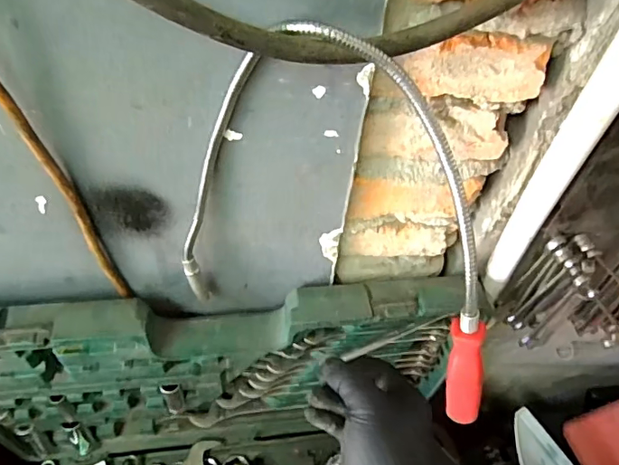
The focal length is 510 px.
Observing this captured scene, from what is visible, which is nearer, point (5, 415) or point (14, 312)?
point (14, 312)

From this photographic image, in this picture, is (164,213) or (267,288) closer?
(164,213)

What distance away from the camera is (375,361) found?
0.509 m

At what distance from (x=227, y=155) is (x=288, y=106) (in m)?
0.059

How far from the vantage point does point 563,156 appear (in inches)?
14.64

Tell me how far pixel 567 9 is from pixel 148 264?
38.1 centimetres

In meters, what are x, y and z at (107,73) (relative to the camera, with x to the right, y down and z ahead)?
(-0.120, -0.094, 0.301)

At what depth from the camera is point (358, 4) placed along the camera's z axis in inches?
10.77

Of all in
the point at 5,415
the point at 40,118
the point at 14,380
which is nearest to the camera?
the point at 40,118

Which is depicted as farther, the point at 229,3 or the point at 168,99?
the point at 168,99

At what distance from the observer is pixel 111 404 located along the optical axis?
61.8 centimetres

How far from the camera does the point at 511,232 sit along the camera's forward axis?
464 millimetres

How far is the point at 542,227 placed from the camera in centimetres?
44.0

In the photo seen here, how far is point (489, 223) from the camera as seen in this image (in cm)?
47.9

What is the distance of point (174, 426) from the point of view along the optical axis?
0.727 metres

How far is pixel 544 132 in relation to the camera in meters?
0.384

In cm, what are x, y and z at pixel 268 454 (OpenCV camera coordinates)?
(-6.0, 32.7, 75.1)

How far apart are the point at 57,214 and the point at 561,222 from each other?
1.372ft

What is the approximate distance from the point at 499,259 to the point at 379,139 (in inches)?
7.96

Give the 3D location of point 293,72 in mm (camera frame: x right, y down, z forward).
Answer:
(-10, -96, 306)

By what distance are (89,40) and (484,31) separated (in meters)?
0.232

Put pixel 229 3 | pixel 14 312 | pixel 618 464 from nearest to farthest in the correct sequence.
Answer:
pixel 229 3
pixel 14 312
pixel 618 464

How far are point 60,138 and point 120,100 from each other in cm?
5.3
